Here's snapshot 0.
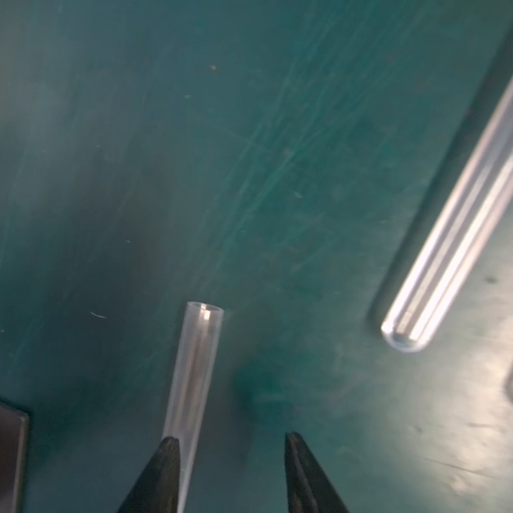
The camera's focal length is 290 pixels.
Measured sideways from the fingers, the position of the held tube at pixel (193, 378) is 1.6 cm to the left.
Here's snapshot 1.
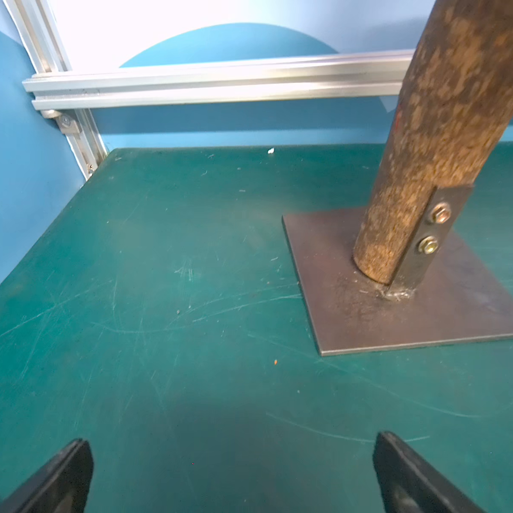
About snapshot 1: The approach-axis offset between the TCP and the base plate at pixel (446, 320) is 9.4 cm.
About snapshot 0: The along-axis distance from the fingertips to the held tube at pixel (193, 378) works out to 3.3 cm.
